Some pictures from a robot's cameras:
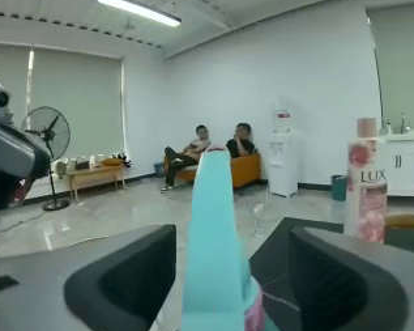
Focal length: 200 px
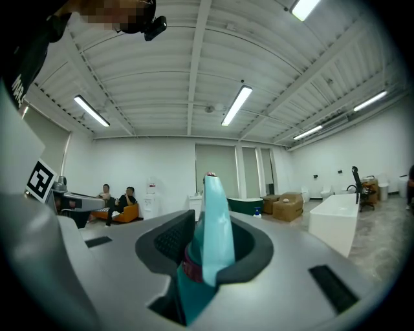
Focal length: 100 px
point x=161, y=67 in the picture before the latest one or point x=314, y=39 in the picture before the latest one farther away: point x=161, y=67 in the picture before the latest one
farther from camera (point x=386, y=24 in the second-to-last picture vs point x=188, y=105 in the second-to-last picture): point x=188, y=105 in the second-to-last picture
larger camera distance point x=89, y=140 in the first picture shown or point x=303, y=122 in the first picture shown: point x=89, y=140 in the first picture shown
